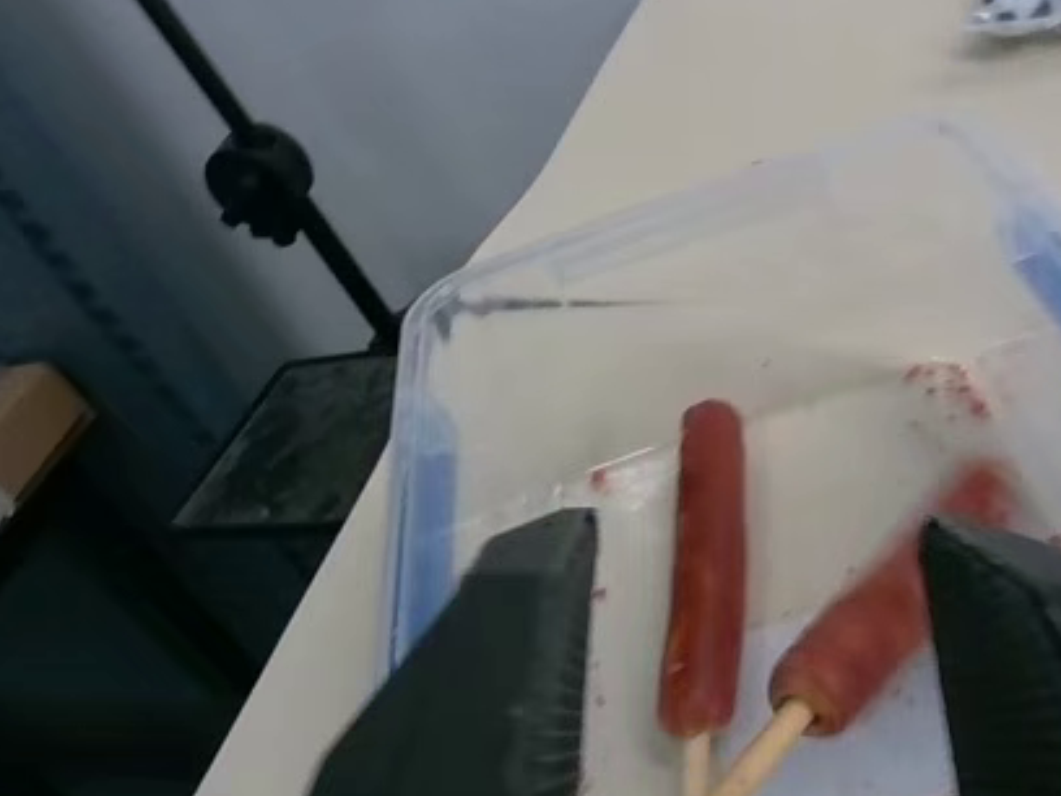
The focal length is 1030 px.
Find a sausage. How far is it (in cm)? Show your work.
Position in the image: (708, 560)
Endpoints: (675, 567), (745, 573)
Size in pixels = √((745 − 675)² + (573 − 567)²) = 70 px
Actual size ≈ 1.6 cm
Distance from the camera = focal length × actual size ÷ size in pixels = 1030 × 1.6 ÷ 70 = 23.5 cm
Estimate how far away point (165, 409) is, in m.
0.82
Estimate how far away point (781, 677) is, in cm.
18.5
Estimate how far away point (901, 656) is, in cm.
19.5
